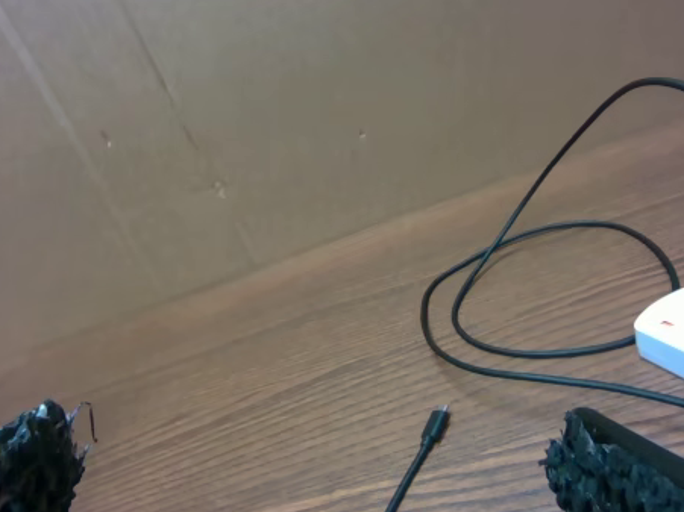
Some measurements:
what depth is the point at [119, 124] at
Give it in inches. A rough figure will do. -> 23 in
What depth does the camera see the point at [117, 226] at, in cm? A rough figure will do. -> 64 cm
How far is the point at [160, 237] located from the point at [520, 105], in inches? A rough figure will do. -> 19 in
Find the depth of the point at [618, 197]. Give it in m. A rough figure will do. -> 0.48 m
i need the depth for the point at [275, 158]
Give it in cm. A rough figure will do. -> 60 cm
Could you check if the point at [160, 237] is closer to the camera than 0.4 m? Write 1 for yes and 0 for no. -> 0
